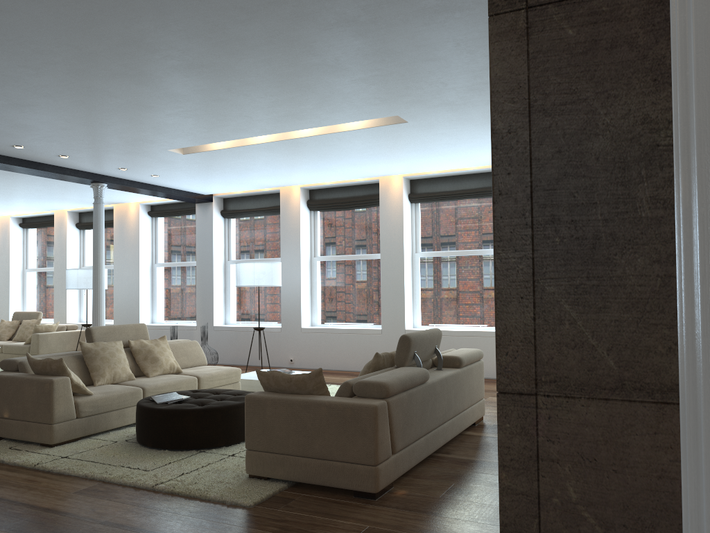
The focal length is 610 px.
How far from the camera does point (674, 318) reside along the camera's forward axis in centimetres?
144

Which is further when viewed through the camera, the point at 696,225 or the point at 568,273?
the point at 568,273

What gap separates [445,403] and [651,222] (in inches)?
145

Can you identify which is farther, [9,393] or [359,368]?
[359,368]

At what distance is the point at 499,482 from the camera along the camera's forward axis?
1615mm

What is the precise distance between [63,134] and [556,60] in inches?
246

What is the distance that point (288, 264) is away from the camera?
1028 cm

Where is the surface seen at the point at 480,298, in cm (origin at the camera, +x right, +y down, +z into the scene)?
(187, 48, 913)

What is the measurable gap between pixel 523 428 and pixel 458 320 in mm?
7782

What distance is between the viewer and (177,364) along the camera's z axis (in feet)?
22.6

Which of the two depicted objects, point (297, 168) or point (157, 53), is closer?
point (157, 53)

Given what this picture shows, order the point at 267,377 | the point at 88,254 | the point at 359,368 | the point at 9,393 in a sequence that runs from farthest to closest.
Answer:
1. the point at 88,254
2. the point at 359,368
3. the point at 9,393
4. the point at 267,377

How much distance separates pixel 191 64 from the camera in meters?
4.60

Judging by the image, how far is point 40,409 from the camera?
203 inches

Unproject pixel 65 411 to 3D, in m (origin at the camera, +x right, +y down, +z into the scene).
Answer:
(-2.45, 1.22, 5.21)

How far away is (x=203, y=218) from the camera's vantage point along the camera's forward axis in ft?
36.5

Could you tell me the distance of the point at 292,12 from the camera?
3.77 m

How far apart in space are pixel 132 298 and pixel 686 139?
12355 mm

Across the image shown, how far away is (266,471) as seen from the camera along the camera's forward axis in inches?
162

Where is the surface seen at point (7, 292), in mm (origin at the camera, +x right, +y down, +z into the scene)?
(-7667, 573, 13558)

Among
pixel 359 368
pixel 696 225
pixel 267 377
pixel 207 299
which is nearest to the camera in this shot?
pixel 696 225

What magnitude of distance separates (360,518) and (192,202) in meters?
8.49

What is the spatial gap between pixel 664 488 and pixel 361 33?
3430mm
